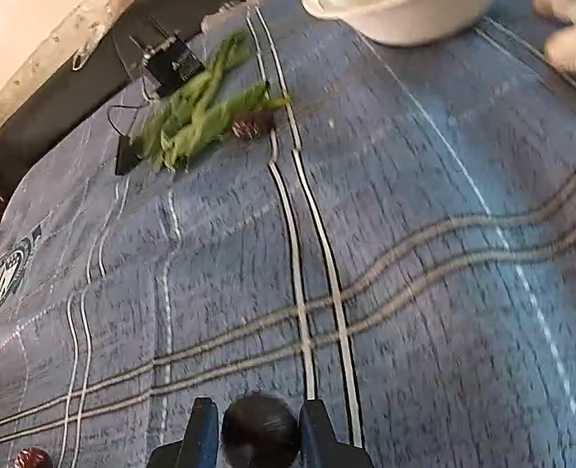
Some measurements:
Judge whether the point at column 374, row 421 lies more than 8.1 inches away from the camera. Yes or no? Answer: no
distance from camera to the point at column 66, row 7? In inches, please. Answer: 50.6 inches
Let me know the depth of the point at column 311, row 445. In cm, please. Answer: 9.2 centimeters
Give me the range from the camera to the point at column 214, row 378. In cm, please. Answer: 16.6 centimeters
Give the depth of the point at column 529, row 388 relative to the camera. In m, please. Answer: 0.100 meters
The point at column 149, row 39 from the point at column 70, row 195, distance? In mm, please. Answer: 937 millimeters
